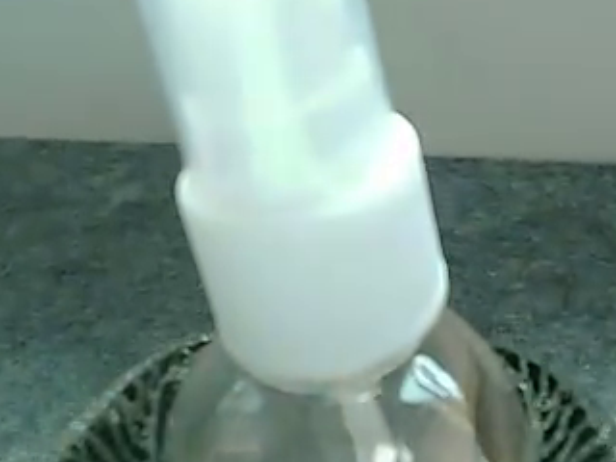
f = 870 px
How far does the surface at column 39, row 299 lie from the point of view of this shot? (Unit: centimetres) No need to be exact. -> About 26cm
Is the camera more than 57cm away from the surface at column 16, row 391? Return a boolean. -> False
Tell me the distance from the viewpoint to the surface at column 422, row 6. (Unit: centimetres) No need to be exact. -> About 28cm
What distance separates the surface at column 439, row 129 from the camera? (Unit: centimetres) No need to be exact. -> About 30cm
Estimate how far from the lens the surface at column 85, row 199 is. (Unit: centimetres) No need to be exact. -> About 30cm
